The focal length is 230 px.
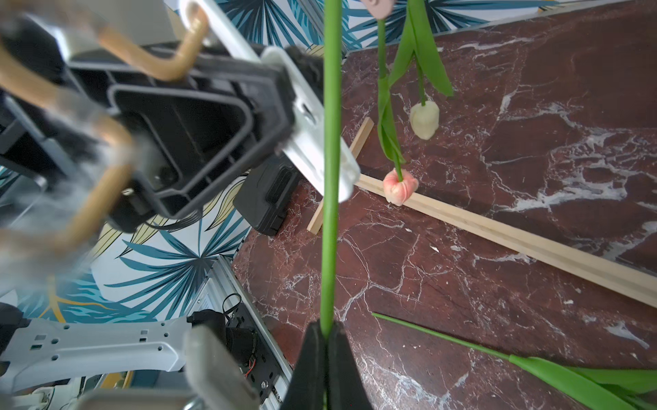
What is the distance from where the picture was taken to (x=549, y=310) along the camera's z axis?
0.255 meters

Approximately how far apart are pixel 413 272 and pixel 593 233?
0.201 m

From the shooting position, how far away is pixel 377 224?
0.427 metres

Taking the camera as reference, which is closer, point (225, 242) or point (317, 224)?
point (317, 224)

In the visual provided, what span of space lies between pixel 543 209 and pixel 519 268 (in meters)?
0.077

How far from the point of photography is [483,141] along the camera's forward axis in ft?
1.204

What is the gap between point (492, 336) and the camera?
275 mm

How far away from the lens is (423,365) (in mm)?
305

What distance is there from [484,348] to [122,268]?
75.9 centimetres

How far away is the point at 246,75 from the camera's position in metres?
0.070

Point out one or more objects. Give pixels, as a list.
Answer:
- pink tulip [400, 187]

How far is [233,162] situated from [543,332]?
35.2cm

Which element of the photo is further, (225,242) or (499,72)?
(225,242)

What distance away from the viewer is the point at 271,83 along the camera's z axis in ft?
0.225

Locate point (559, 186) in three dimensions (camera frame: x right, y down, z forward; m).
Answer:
(0.297, -0.018, 0.289)

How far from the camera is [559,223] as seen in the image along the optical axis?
27.6 cm

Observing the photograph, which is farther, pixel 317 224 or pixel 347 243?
pixel 317 224

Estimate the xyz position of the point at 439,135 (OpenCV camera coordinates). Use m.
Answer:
(0.212, -0.113, 0.418)
